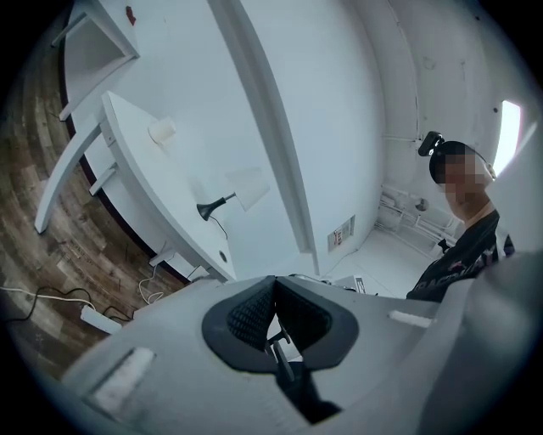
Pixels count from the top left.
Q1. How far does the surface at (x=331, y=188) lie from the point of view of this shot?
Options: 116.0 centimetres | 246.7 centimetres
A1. 116.0 centimetres

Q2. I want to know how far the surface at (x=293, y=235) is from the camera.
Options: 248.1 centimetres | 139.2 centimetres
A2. 139.2 centimetres

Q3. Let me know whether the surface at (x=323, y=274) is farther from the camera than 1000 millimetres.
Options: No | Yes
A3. Yes

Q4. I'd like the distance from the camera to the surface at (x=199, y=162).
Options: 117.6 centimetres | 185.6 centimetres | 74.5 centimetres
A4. 74.5 centimetres

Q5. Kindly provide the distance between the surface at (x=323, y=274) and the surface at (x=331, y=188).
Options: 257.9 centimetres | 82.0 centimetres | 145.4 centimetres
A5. 145.4 centimetres

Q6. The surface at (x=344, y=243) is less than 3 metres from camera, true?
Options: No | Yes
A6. Yes

